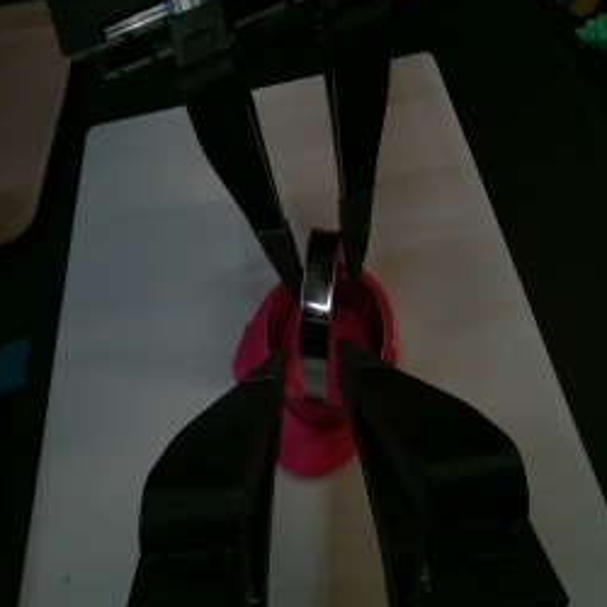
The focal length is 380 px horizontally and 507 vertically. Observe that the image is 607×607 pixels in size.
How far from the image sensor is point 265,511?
0.355 feet

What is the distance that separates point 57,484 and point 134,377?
0.05 metres

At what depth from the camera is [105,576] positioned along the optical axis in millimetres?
174

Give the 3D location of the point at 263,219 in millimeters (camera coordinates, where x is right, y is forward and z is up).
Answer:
(-17, 159, 26)

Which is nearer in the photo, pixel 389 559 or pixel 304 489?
pixel 389 559

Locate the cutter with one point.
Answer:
[316, 287]

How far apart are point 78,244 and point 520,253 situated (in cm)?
27.7

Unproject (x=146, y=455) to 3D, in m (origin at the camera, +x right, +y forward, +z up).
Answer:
(-0.080, 0.194, -0.058)

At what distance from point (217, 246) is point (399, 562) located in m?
0.18

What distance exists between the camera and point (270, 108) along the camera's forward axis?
0.28 meters

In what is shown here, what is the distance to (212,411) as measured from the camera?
0.10 metres

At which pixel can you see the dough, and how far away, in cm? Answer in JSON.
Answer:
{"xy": [333, 428], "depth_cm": 18.0}

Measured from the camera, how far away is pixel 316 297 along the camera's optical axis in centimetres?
14.5

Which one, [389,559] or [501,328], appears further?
[501,328]

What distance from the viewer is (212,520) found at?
69mm

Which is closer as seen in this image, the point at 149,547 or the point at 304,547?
the point at 149,547

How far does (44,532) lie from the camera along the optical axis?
7.22 inches

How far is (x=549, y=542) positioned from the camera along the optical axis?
6.54 inches

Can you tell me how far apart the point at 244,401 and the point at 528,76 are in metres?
0.29
